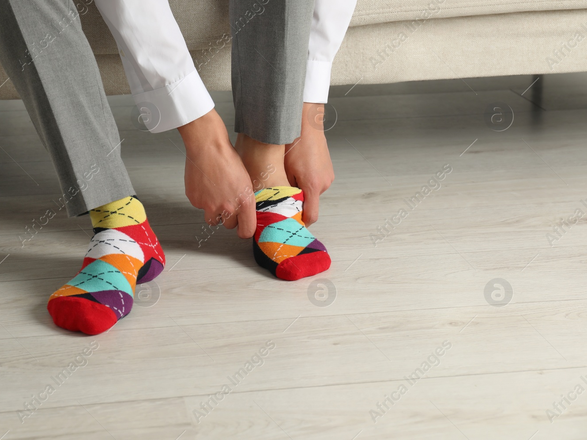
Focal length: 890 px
Measure the width of the colorful argyle sock at (110,269) from the image.
To grasp the colorful argyle sock at (110,269), the gripper must open about 8.2 cm.
What is the longest dimension of the white shirt cuff at (175,103)?
The longest side of the white shirt cuff at (175,103) is approximately 9.7 cm.
how long is the red sock toe at (80,315) actually, not in the image
The maximum extent of the red sock toe at (80,315) is roughly 8.7 cm.
